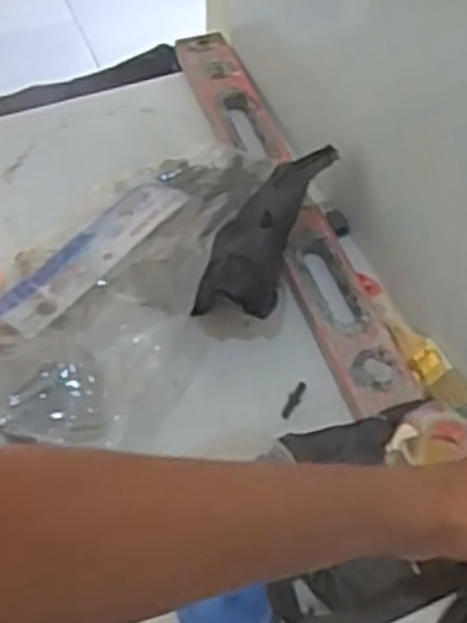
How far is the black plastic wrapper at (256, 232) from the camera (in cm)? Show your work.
Edge pixels: (328, 145), (254, 317)
Actual span ~ 17.8 cm
Span in pixels = sqrt((328 - 254)**2 + (317 - 145)**2) = 187 px
Focal length ~ 880 px
Distance from the camera = focal length * actual span / span in pixels = 880 * 17.8 / 187 = 83.8 cm
